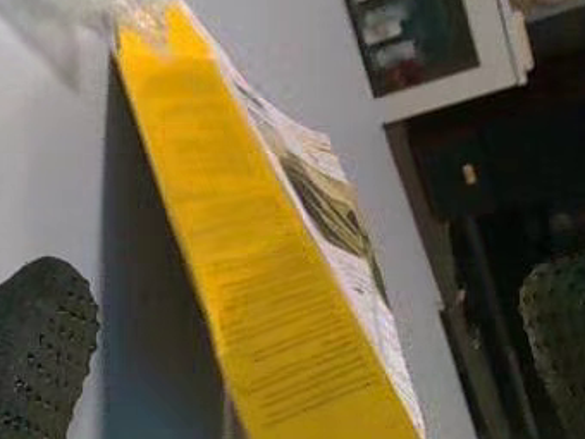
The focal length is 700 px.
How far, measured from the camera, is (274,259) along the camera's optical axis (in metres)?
0.192

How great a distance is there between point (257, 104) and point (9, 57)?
3.96 inches

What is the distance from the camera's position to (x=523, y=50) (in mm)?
1263

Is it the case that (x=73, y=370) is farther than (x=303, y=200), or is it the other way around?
(x=303, y=200)

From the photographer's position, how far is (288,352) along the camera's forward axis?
174 millimetres

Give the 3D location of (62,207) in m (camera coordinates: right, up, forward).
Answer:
(-0.059, 0.003, 0.175)

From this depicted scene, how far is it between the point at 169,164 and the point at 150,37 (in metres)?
0.039

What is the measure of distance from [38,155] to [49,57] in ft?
0.101

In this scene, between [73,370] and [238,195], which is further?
[238,195]

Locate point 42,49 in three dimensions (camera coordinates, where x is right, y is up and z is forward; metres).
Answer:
(-0.067, 0.045, 0.182)

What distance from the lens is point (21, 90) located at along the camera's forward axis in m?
0.170

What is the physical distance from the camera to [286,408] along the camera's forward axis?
0.541 ft

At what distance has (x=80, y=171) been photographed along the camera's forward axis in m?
0.186

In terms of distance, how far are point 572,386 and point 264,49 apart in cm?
30.3

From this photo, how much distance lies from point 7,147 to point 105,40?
0.066m

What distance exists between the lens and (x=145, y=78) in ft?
0.743

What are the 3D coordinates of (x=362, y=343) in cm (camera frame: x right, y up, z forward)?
(1.7, -3.1, 17.4)

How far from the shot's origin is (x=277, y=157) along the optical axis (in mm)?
222

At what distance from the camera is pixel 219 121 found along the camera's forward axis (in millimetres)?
224
